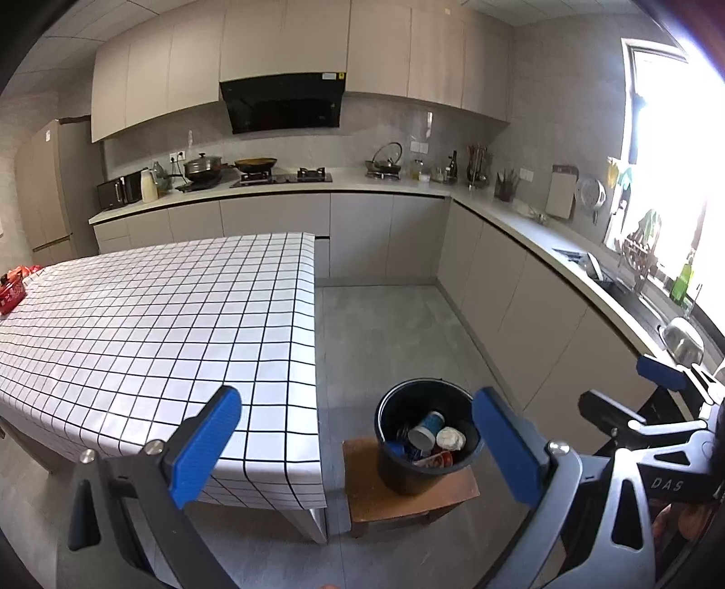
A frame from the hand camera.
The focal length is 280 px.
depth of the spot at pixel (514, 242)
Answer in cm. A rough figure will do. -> 113 centimeters.
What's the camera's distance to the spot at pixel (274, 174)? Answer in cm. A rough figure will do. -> 197 centimeters.
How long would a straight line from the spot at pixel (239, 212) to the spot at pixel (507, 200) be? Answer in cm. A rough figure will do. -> 191 centimeters.
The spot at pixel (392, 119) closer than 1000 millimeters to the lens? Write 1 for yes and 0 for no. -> 0
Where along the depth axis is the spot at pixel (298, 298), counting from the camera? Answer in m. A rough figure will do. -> 0.49 meters.
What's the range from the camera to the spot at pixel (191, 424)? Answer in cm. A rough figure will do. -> 8 centimeters.
